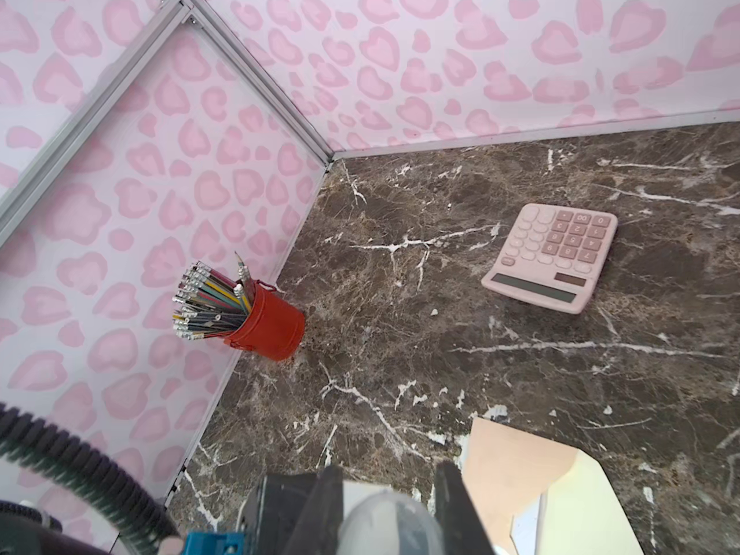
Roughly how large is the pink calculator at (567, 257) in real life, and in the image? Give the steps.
True size ~ 11.7 cm
Opposite edges: (508, 235), (600, 270)
Apparent size = sqrt((600 - 508)**2 + (270 - 235)**2) = 98 px
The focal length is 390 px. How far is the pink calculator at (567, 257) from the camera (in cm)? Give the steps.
Distance = focal length * true size / apparent size = 390 * 11.7 / 98 = 46.6 cm
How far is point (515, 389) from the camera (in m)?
0.45
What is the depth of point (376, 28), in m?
0.61
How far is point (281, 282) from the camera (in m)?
0.77
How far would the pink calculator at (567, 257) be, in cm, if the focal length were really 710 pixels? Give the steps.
Distance = focal length * true size / apparent size = 710 * 11.7 / 98 = 84.8 cm
